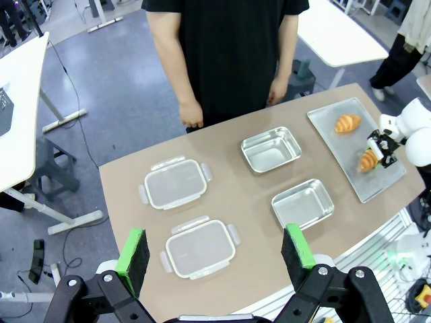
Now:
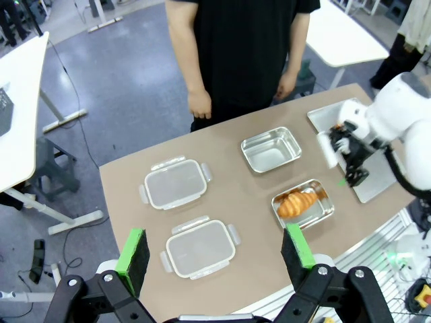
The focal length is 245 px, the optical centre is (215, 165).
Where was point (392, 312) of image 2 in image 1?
[393, 312]
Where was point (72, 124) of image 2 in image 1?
[72, 124]
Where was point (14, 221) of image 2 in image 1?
[14, 221]
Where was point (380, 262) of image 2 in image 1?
[381, 262]
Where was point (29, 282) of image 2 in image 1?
[28, 282]
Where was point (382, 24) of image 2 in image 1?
[382, 24]
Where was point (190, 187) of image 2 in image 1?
[190, 187]
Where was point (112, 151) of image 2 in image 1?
[112, 151]
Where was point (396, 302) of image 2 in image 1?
[397, 302]
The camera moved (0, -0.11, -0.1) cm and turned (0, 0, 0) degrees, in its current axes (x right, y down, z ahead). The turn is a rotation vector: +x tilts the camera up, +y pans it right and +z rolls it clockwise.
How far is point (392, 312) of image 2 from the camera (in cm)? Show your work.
Match in image 1: (393, 312)
Lens distortion: too large to triangulate
Depth by eye ≈ 68.5 cm
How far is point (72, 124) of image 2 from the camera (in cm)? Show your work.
Match in image 1: (72, 124)
Lens distortion: too large to triangulate
Depth by eye ≈ 195.0 cm
